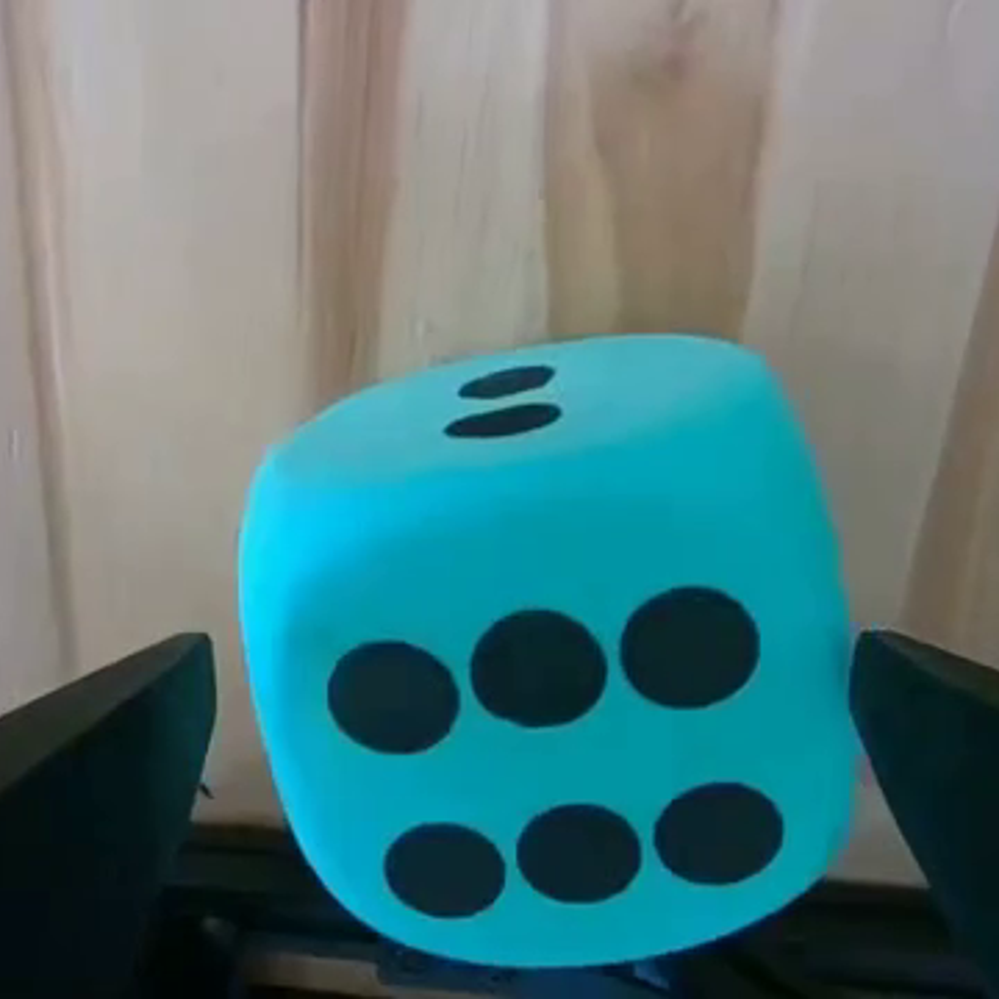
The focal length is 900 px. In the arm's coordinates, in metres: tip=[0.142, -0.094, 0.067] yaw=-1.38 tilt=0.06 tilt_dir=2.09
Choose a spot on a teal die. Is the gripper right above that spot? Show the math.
Teal die: at (550, 667)
Going straight down, the gripper lands at: (540, 664)
Gap right in the image ≈ 0.000 m
Gap up in the image ≈ 0.001 m
Image right, in the arm's axes = (cos(yaw), sin(yaw)) = (cos(-1.38), sin(-1.38)) = (0.190, -0.982)
Image up, in the arm's axes = (-sin(yaw), cos(yaw)) = (0.982, 0.190)
Move = gap right × image right + gap up × image up = 0.000 × (0.190, -0.982) + 0.001 × (0.982, 0.190) = (0.001, 0.000) m
Goal = tip + move = (0.142, -0.094) + (0.001, 0.000) = (0.143, -0.094) m
Length of the move = √(0.001² + 0.000²) = 0.001 m
Lined up (within 0.02 m)? 0.001 < 0.02, so yes
